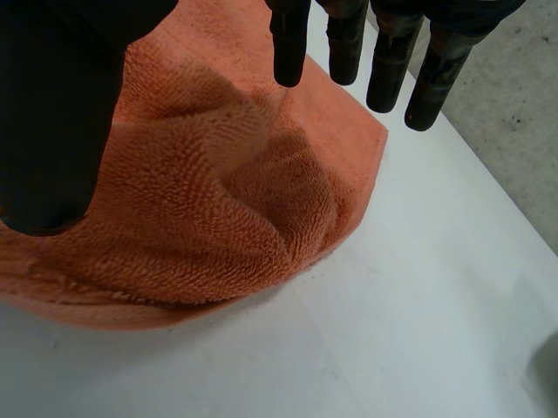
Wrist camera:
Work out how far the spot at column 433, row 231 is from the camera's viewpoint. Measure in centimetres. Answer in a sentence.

The photo places the spot at column 433, row 231 at a depth of 30.5 cm.

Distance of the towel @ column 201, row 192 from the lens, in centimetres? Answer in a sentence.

In camera coordinates, the towel @ column 201, row 192 has a depth of 14.4 cm.

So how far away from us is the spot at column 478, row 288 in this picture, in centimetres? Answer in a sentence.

The spot at column 478, row 288 is at a depth of 29.6 cm.

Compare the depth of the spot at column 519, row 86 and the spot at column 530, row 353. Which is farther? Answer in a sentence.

Of the spot at column 519, row 86 and the spot at column 530, row 353, the camera is farther from the spot at column 519, row 86.

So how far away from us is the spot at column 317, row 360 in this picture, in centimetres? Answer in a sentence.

The spot at column 317, row 360 has a depth from the camera of 15.9 cm.

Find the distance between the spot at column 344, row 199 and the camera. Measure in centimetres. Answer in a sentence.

Along the camera's viewing axis, the spot at column 344, row 199 is 22.5 cm out.

